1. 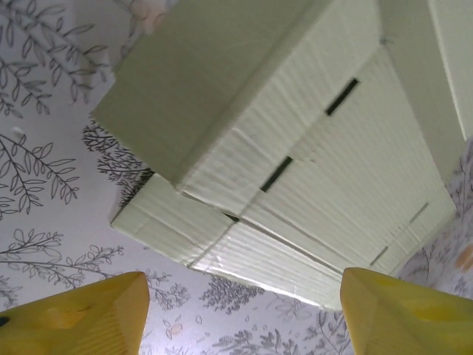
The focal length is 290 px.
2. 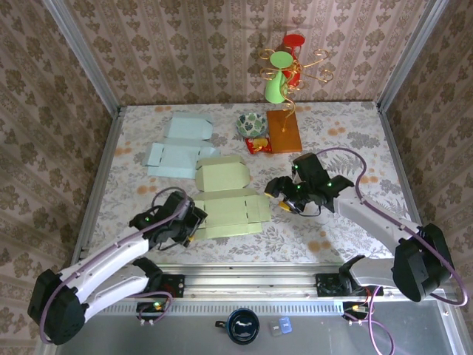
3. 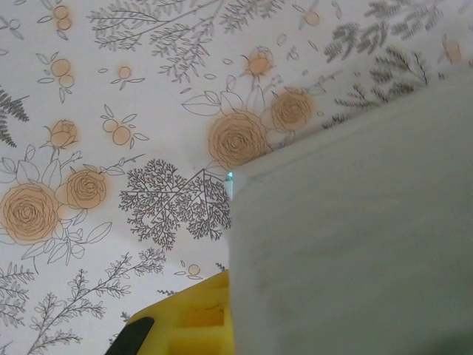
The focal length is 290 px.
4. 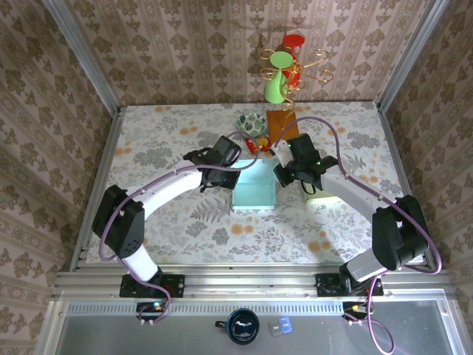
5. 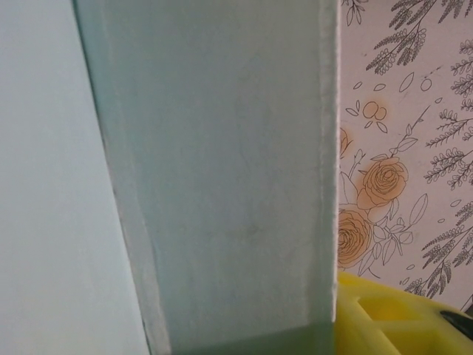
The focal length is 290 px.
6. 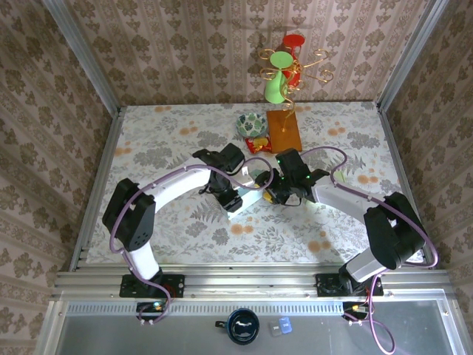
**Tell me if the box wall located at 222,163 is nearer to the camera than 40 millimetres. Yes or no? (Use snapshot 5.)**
No

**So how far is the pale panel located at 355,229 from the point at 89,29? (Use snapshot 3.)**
216 millimetres

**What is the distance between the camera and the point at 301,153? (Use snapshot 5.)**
57 millimetres

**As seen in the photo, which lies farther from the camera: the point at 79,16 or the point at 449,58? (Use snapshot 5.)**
The point at 449,58

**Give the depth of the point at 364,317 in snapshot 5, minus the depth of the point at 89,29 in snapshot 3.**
-131 millimetres

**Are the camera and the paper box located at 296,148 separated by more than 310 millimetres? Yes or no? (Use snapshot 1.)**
No

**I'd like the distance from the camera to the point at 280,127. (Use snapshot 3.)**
195 millimetres

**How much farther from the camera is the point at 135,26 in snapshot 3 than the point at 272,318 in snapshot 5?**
129 millimetres

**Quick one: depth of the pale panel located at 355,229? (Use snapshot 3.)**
173 millimetres

